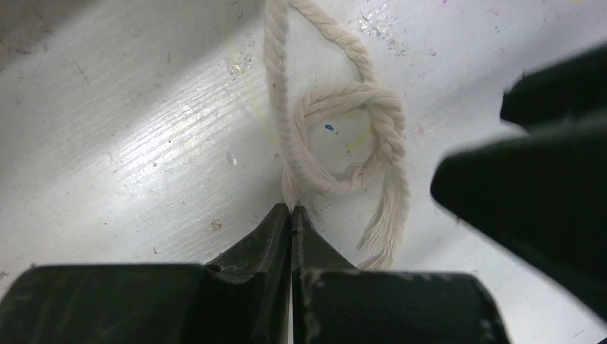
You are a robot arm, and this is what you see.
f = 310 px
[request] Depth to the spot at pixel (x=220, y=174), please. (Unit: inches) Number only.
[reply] 5.7
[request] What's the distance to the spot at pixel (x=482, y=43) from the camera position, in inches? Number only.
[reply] 6.2
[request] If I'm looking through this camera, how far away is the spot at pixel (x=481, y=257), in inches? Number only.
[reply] 6.9
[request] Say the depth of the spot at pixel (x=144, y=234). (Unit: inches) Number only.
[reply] 5.6
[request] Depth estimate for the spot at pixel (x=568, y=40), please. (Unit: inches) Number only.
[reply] 6.5
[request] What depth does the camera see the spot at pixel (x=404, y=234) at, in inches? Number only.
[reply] 6.5
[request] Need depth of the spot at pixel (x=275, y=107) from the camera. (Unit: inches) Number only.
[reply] 5.7
